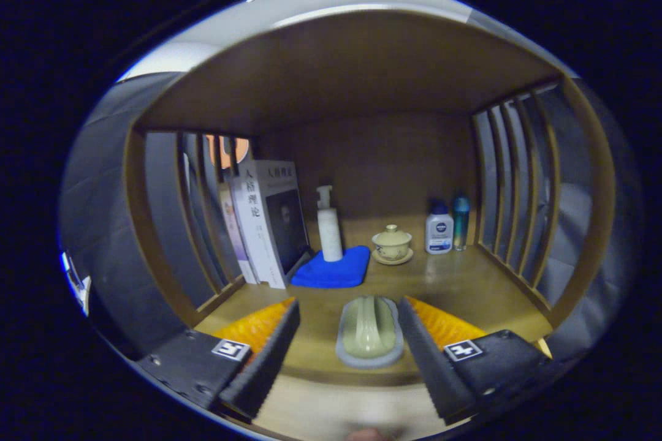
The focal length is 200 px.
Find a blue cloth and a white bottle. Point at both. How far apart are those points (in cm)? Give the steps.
Blue cloth: at (319, 274), depth ≈ 35.3 cm
White bottle: at (327, 213), depth ≈ 41.6 cm
Difference in the image plane ≈ 13.4 cm
Depth difference = 41.6 - 35.3 = 6.3 cm
Straight-line distance = sqrt(difference in the image plane^2 + depth difference^2) = sqrt(13.4^2 + 6.3^2) = 14.8 cm
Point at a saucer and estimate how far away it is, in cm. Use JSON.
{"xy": [376, 255], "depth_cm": 42.4}
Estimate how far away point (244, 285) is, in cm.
35.4
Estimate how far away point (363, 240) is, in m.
0.47
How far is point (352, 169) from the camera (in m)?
0.42
